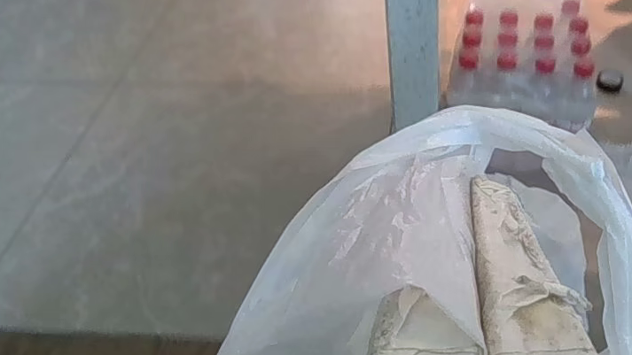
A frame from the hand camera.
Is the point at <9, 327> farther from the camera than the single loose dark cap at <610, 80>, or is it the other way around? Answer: the single loose dark cap at <610, 80>
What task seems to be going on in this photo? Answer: It looks like something is being done with a whitish plastic bag, perhaps bagging or carrying things, but the exact task isn't clear.
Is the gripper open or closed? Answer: It isn't clear, because the gripper's state can't be made out with confidence in this view.
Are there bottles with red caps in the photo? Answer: Yes, a group of bottles with red caps is near the top right.
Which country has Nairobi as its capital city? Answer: Nairobi is the capital of Kenya.
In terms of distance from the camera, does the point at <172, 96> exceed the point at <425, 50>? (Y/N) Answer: Y
